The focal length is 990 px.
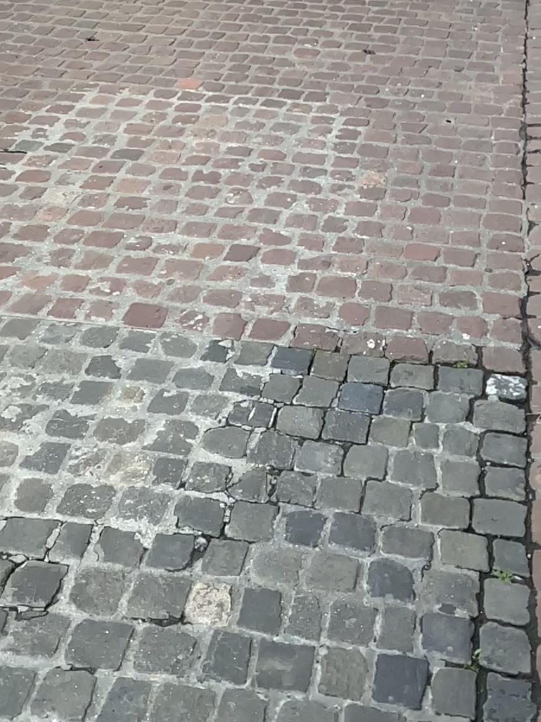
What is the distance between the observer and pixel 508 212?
293 cm

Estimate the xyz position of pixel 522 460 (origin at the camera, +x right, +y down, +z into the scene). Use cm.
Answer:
(53, 21, 209)

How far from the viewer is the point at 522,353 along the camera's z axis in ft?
7.80

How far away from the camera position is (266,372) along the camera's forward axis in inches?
92.3

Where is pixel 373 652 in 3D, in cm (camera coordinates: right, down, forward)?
(17, 49, 173)

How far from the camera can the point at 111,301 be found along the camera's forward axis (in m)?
2.59

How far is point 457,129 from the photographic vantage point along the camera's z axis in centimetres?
343

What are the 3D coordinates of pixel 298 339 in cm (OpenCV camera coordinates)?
(7, -5, 245)

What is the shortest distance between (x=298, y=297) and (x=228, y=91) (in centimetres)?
143

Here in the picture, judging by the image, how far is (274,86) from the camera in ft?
12.3

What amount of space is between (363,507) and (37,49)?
290 cm

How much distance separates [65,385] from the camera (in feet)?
7.60

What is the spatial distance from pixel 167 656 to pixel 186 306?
105 centimetres

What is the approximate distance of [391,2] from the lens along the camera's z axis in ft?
14.9

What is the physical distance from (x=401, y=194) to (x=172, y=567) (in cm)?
158

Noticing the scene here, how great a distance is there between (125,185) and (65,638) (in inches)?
66.9

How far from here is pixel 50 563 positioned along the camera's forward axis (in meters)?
1.89
